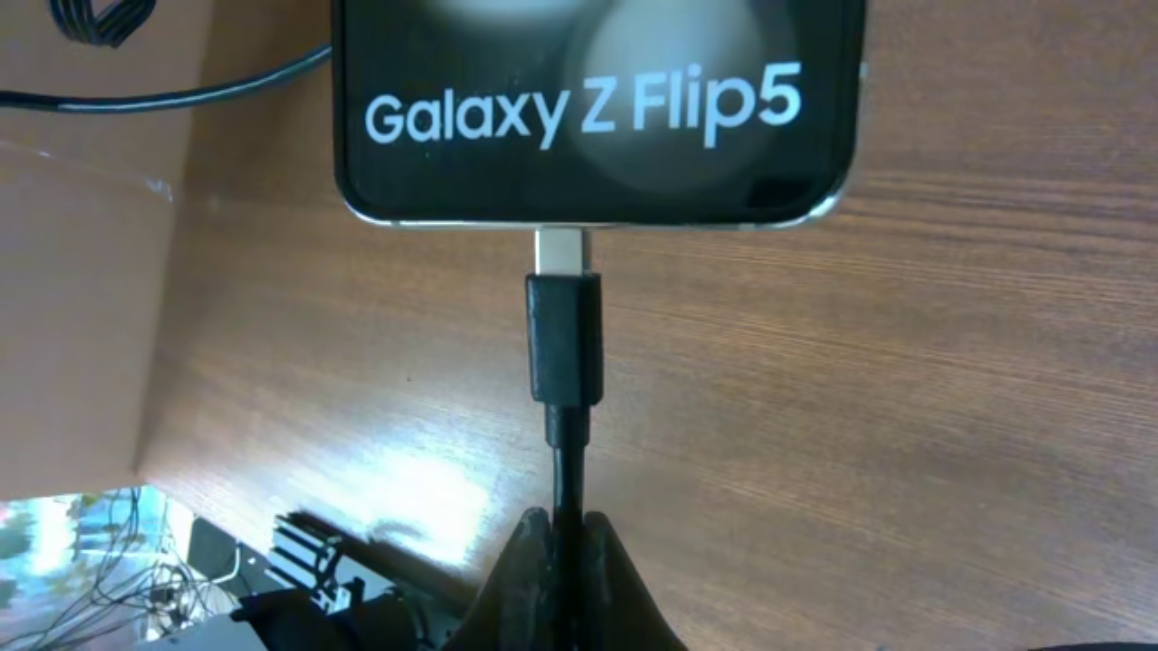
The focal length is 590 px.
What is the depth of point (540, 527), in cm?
8.4
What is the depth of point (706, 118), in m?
0.071
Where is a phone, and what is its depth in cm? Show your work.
Position in the image: (536, 111)
Endpoints: (335, 113), (856, 113)
Span in the image = 856 − 335 = 521 px
Real span ≈ 7.2 cm
Distance = focal length × real span ÷ span in the image = 590 × 7.2 ÷ 521 = 8.2 cm
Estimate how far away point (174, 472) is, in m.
0.726
